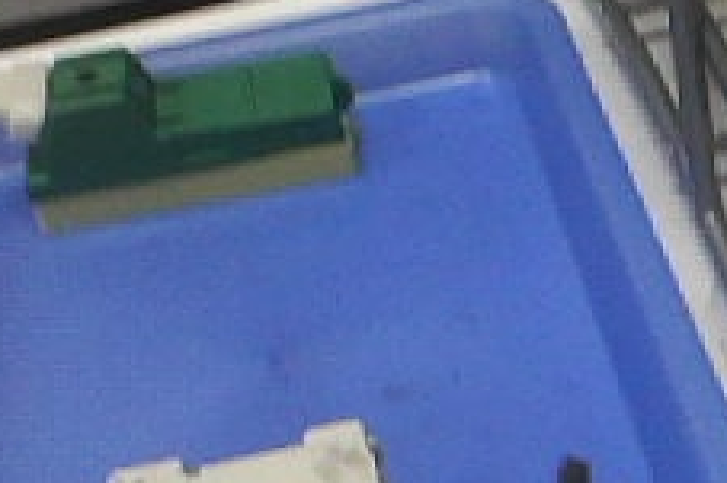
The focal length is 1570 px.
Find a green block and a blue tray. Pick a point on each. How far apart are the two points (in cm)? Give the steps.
Green block: at (132, 145), depth: about 56.7 cm
Blue tray: at (472, 299), depth: about 53.3 cm
Difference across the image: about 13.6 cm
Depth difference = 56.7 - 53.3 = 3.4 cm
Total distance = sqrt(difference across the image^2 + depth difference^2) = sqrt(13.6^2 + 3.4^2) = 14.0 cm
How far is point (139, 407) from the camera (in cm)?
51.0
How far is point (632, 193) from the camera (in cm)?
52.2
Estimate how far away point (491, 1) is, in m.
0.623
